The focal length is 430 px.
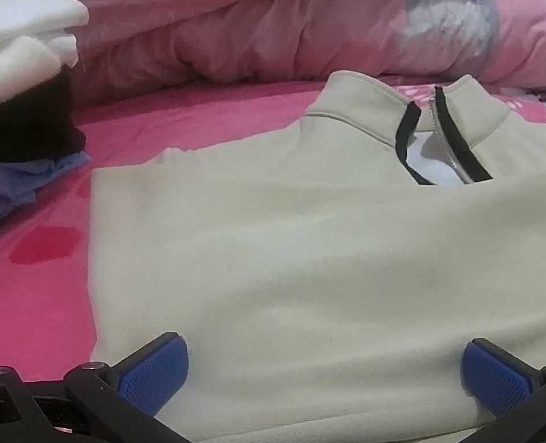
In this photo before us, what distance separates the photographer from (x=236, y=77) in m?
0.484

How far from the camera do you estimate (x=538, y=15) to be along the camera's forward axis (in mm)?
441

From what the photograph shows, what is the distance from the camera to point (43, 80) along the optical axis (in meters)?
0.241

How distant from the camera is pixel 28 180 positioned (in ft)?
0.947

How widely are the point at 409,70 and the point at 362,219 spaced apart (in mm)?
366

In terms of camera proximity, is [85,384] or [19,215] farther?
[19,215]

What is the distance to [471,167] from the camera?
293mm

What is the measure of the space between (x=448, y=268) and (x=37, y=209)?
0.266 meters

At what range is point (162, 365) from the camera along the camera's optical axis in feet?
0.383

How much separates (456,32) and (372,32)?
0.345 feet

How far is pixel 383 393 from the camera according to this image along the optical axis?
0.121 metres

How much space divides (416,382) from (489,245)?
0.263ft

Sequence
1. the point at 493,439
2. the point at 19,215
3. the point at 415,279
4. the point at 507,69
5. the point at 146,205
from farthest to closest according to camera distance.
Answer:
the point at 507,69
the point at 19,215
the point at 146,205
the point at 415,279
the point at 493,439

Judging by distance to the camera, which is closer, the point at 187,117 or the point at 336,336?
the point at 336,336

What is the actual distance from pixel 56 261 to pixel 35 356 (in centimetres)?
7.1

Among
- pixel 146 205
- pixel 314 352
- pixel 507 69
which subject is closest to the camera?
pixel 314 352

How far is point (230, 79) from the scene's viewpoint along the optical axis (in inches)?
19.08

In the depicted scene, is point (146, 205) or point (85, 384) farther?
point (146, 205)

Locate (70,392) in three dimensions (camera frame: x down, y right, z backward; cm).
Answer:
(3.7, -4.6, -8.3)

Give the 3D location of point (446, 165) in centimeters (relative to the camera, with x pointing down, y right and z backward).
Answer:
(-4.4, 13.2, -30.8)

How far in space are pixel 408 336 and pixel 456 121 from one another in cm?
23.6

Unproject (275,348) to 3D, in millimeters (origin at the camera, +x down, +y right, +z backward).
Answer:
(42, 0, -137)

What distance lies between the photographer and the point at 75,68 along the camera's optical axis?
0.408 meters
